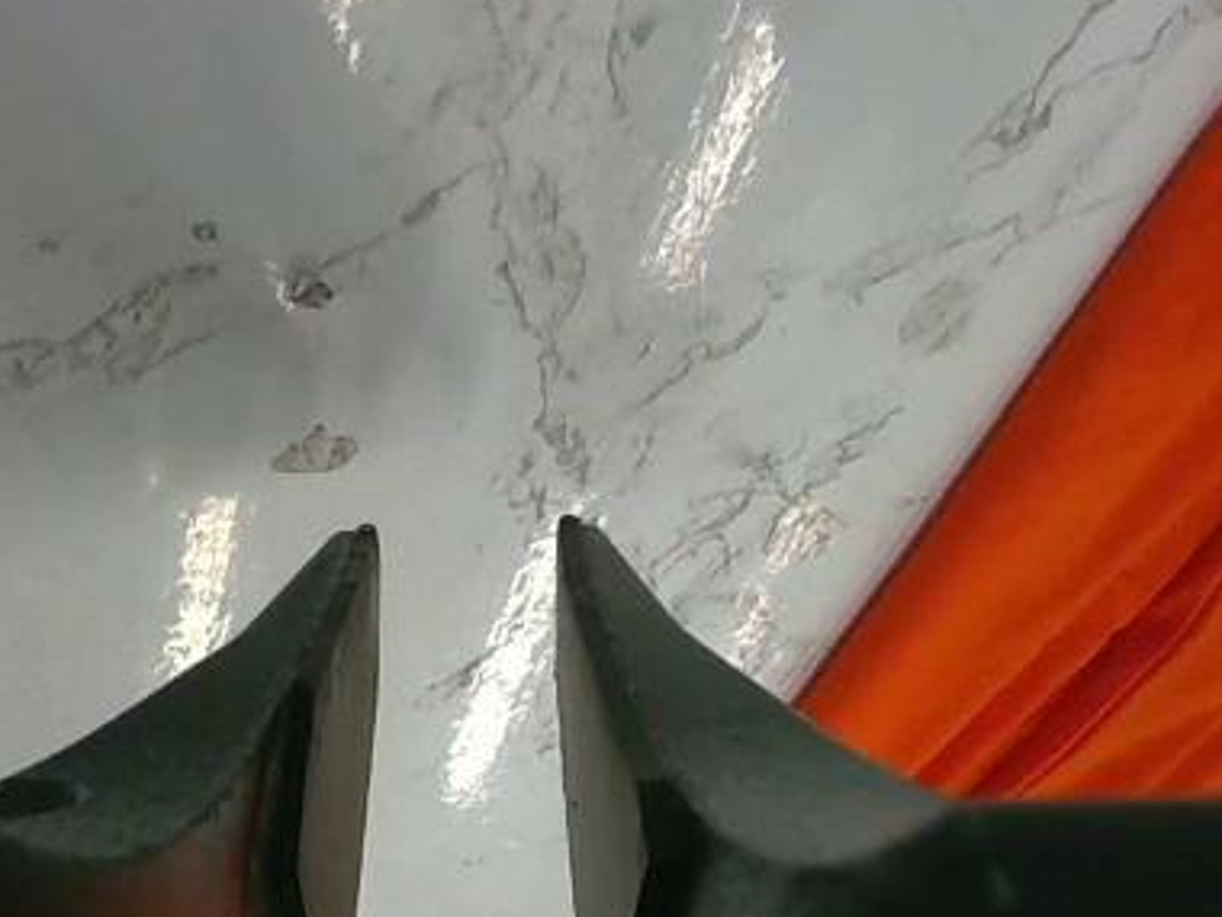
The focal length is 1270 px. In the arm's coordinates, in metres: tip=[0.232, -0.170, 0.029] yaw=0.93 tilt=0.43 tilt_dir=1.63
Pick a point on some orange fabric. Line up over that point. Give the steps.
Orange fabric: at (1204, 564)
Going straight down, the gripper lands at: (406, 445)
Offset right in the image ≈ 0.149 m
Offset up in the image ≈ -0.060 m
Image right, in the arm's axes = (cos(yaw), sin(yaw)) = (cos(0.93), sin(0.93)) = (0.598, 0.802)
Image up, in the arm's axes = (-sin(yaw), cos(yaw)) = (-0.802, 0.598)
Move = offset right · image right + offset up · image up = 0.149 · (0.598, 0.802) + (-0.060) · (-0.802, 0.598) = (0.137, 0.084) m
Goal = tip + move = (0.232, -0.170) + (0.137, 0.084) = (0.369, -0.086) m
Length of the move = √(0.137² + 0.084²) = 0.161 m
Already lined up (within 0.02 m)? 0.161 ≥ 0.02, so no
